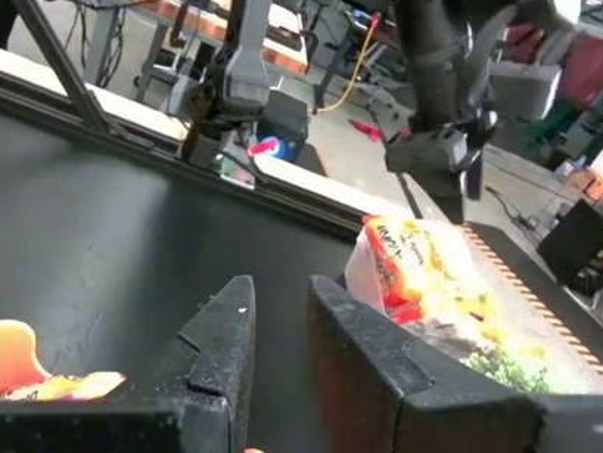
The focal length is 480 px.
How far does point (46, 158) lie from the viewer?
527 mm

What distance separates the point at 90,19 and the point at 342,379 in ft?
6.130

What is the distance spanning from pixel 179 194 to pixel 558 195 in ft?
15.930

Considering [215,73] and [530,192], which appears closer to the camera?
[215,73]

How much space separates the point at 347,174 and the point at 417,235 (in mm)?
2688

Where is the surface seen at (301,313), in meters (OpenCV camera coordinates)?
(-0.002, 0.092, 0.516)

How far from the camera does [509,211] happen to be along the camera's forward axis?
398.5 centimetres

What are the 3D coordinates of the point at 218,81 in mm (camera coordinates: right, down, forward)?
(-102, -178, 579)

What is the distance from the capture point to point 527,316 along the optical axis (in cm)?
268.8

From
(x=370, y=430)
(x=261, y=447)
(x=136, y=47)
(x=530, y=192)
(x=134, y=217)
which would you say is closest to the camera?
(x=370, y=430)

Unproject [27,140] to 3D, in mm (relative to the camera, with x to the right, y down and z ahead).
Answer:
(-328, -103, 537)

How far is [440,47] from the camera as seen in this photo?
39.9 centimetres

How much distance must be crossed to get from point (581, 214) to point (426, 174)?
3546mm

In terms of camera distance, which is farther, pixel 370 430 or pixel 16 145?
pixel 16 145

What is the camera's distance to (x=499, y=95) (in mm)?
416

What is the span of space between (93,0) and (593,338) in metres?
2.969

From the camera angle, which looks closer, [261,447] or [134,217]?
[261,447]

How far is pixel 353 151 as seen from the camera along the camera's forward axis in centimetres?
365.1

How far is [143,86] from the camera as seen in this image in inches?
97.11

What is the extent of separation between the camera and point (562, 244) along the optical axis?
3.526m

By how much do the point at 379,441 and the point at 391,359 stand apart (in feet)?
0.037

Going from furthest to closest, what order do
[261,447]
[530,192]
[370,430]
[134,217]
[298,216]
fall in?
[530,192], [298,216], [134,217], [261,447], [370,430]

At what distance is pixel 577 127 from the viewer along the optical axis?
4964 millimetres
